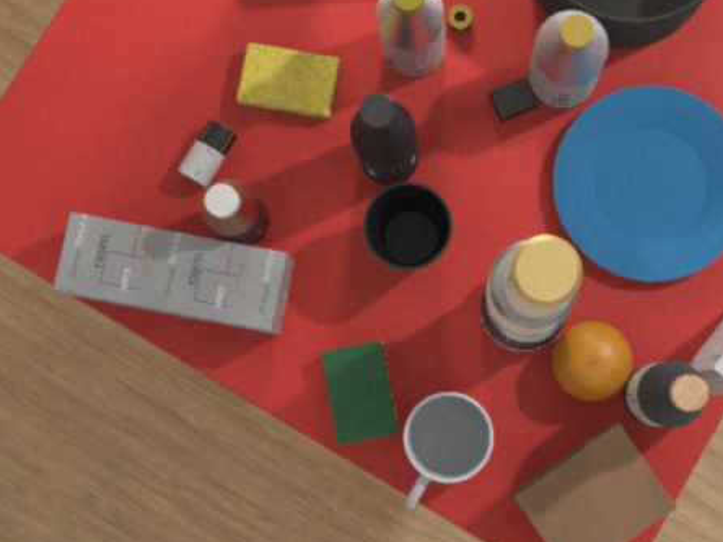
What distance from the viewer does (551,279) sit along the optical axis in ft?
3.344

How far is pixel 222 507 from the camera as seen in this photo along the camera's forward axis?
2.263 metres

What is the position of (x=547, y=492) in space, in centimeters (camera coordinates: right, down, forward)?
(17.4, 20.7, 131.7)

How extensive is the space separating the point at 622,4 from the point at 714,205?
228 mm

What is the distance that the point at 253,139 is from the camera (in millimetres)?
1441

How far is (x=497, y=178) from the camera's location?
1421mm

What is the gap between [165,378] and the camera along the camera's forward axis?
7.508 ft

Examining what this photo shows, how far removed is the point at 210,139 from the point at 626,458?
20.10 inches

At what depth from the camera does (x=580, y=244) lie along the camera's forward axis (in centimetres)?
139.0

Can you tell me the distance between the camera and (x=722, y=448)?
222.0 centimetres

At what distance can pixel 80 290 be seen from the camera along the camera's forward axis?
1.366m

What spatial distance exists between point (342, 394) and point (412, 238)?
0.562 feet

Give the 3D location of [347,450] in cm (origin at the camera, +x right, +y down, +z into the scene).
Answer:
(-1.3, 17.7, 140.5)

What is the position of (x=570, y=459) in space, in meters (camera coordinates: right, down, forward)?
(0.196, 0.178, 1.318)

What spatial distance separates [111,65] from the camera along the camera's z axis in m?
1.457
